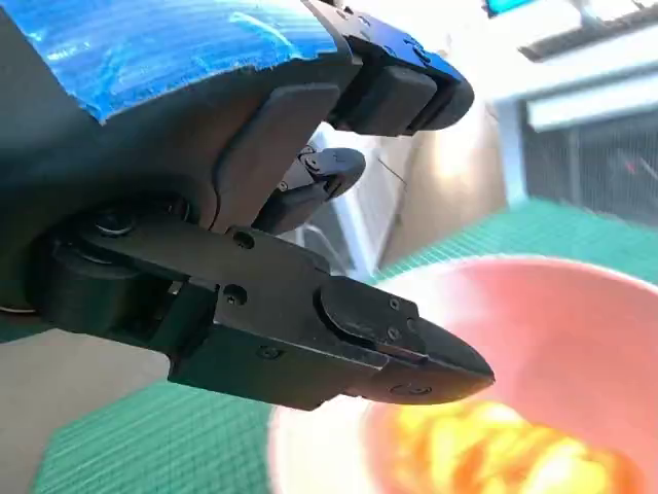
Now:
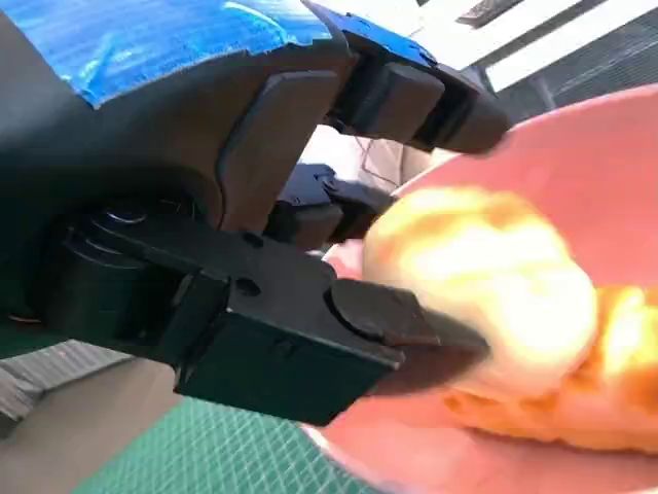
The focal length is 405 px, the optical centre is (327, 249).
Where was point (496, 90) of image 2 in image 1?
[534, 130]
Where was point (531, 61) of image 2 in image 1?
[576, 111]
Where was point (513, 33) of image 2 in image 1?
[569, 81]
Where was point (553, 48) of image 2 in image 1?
[600, 106]
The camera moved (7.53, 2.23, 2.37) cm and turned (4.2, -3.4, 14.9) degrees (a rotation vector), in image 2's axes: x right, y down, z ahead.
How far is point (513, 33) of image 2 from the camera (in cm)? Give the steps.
Same point in image 1: (569, 81)
Lens distortion: small
Corrected for the turn = (569, 81) rotated by (-4.2, 3.4, -14.9) degrees = (545, 51)
Parallax in x = 545 − 513 = 32 px
Pixels from centre = 545 − 327 = 218 px
Depth = (focal length × move right − pixels from centre × move ahead) ÷ parallax = (405 × 7.53 − 218 × 2.37) ÷ 32 = (3049.65 − 516.66) ÷ 32 = 2532.99 ÷ 32 = 79.2 cm
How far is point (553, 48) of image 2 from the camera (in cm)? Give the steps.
Same point in image 1: (600, 106)
Lens distortion: small
Corrected for the turn = (600, 106) rotated by (-4.2, 3.4, -14.9) degrees = (584, 65)
Parallax in x = 584 − 553 = 31 px
Pixels from centre = 584 − 327 = 257 px
Depth = (focal length × move right − pixels from centre × move ahead) ÷ parallax = (405 × 7.53 − 257 × 2.37) ÷ 31 = (3049.65 − 609.09) ÷ 31 = 2440.56 ÷ 31 = 78.7 cm
